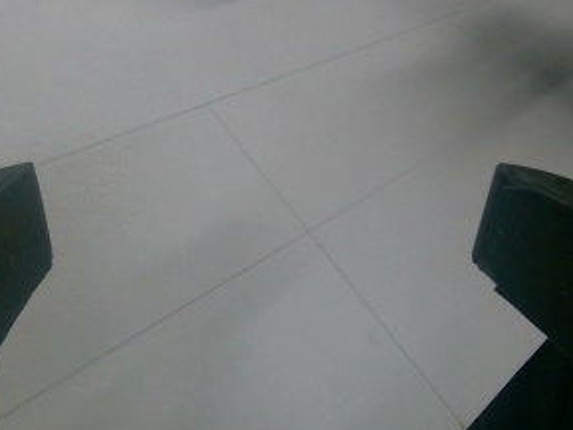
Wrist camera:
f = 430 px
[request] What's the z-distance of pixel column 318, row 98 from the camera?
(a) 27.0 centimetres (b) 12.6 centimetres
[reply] a
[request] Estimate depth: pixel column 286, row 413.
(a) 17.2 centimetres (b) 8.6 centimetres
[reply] a
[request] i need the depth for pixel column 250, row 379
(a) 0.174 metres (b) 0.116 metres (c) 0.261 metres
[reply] a
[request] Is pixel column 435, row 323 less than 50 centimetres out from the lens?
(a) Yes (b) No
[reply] a
